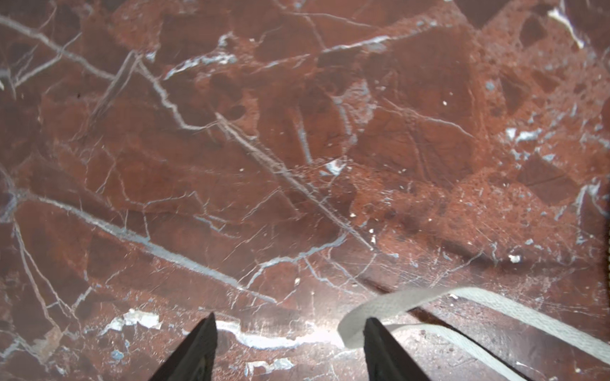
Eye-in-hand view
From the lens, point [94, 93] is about 18 centimeters away.
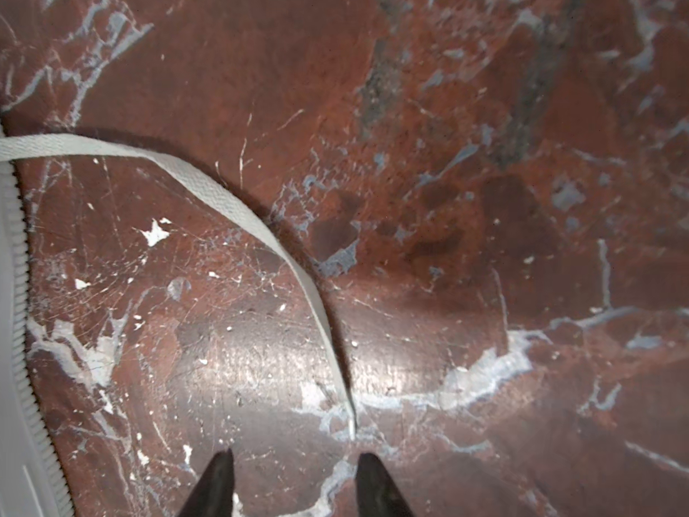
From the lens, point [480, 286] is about 13 centimeters away.
